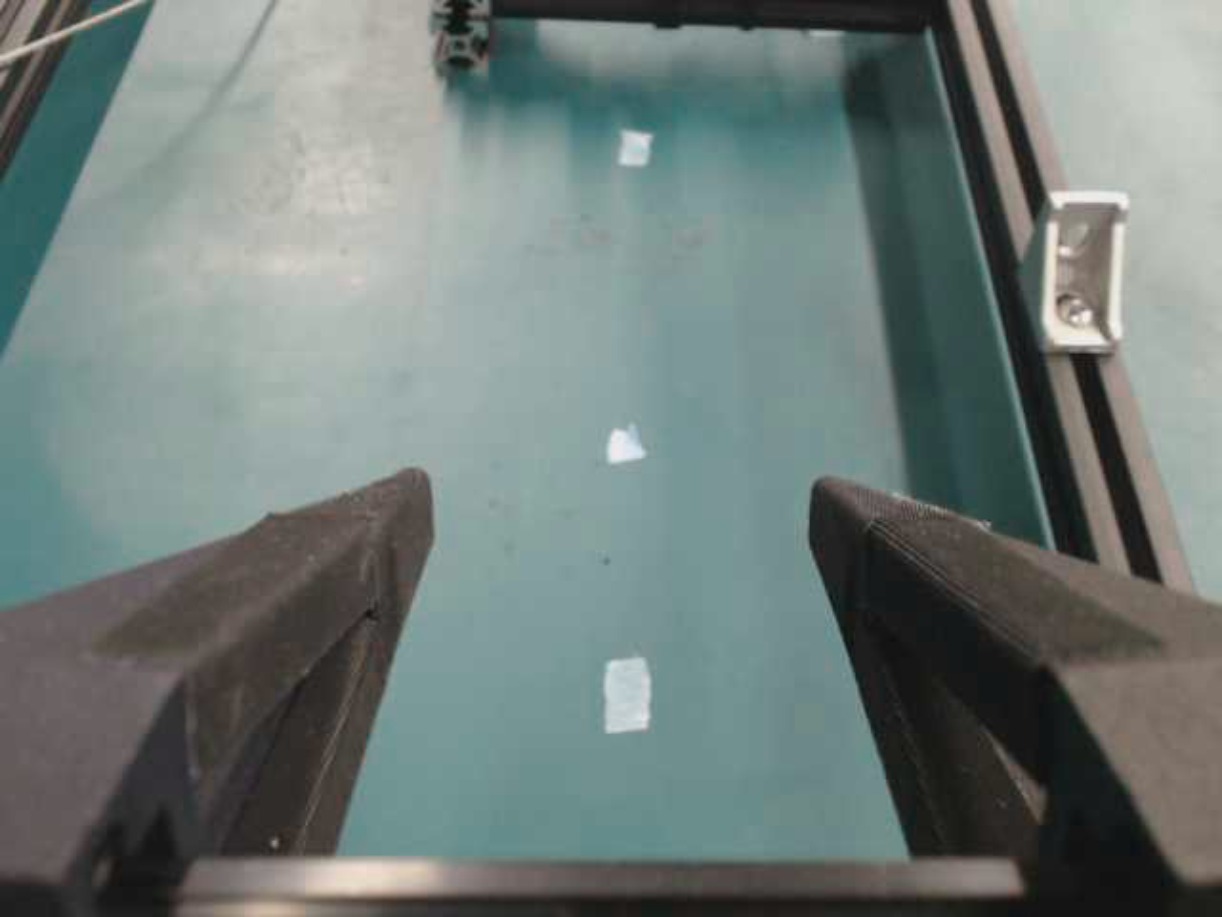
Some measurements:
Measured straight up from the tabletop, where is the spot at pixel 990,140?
The spot at pixel 990,140 is 34 mm above the tabletop.

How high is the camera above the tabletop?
The lens's height over the tabletop is 252 mm.

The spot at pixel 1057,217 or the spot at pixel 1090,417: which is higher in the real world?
Of the spot at pixel 1057,217 and the spot at pixel 1090,417, the spot at pixel 1057,217 is higher.

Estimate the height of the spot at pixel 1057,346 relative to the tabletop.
The spot at pixel 1057,346 is 39 mm above the tabletop.

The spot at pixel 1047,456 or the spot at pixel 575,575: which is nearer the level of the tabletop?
Of the spot at pixel 1047,456 and the spot at pixel 575,575, the spot at pixel 575,575 is lower.

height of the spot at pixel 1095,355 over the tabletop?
The spot at pixel 1095,355 is 36 mm above the tabletop.

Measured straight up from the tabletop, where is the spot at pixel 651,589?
Relative to the tabletop, the height of the spot at pixel 651,589 is 0 mm.

